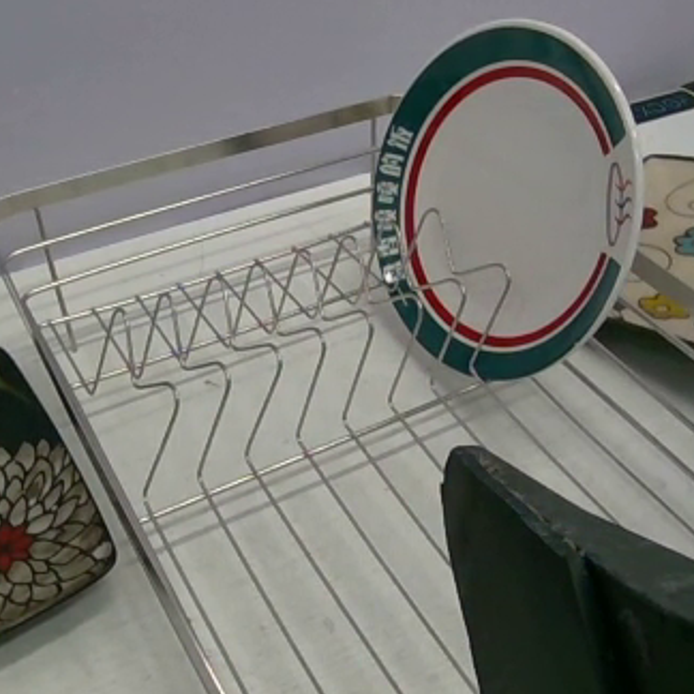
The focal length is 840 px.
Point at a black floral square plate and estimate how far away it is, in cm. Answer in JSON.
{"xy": [43, 547], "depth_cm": 43.8}
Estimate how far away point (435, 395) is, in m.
0.529
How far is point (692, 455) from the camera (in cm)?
49.1
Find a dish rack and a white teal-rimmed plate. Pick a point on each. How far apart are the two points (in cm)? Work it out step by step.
Dish rack: pixel (266, 423), depth ≈ 51.4 cm
White teal-rimmed plate: pixel (508, 189), depth ≈ 48.0 cm
Gap in the image plane ≈ 19.3 cm
Depth gap = 51.4 - 48.0 = 3.4 cm
Distance = √(gap in the image plane² + depth gap²) = √(19.3² + 3.4²) = 19.6 cm
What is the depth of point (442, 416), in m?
0.515
